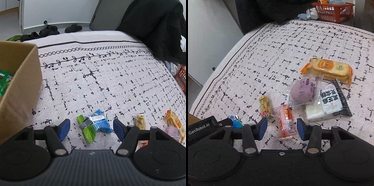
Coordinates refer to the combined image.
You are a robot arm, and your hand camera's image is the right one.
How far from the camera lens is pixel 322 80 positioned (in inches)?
7.52

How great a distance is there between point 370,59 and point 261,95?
0.262 metres

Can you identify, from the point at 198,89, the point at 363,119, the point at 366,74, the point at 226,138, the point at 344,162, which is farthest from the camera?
the point at 198,89

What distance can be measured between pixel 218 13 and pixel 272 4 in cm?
110.8

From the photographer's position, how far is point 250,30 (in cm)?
42.7

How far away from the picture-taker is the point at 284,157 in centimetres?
5.2

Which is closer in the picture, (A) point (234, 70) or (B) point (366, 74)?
(B) point (366, 74)

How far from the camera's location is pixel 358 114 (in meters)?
0.134

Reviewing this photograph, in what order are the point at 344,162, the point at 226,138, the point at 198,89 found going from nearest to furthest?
the point at 344,162, the point at 226,138, the point at 198,89

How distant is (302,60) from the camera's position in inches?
9.25

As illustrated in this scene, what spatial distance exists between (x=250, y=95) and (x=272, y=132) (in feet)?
0.347

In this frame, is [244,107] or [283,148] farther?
[244,107]

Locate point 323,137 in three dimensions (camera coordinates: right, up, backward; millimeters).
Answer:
(37, -38, -82)

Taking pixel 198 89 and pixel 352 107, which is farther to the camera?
pixel 198 89

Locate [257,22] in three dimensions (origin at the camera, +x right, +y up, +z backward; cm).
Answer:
(-10.1, 30.8, -38.7)

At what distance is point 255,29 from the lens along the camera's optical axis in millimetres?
417

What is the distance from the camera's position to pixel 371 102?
133 millimetres

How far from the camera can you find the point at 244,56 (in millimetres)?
331

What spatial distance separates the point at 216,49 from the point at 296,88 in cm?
132.8

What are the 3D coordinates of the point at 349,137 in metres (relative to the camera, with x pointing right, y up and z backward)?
(0.055, -0.036, -0.068)

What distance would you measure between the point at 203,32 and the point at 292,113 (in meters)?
1.322

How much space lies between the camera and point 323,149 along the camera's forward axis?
129 mm

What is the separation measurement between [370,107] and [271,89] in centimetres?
19.7
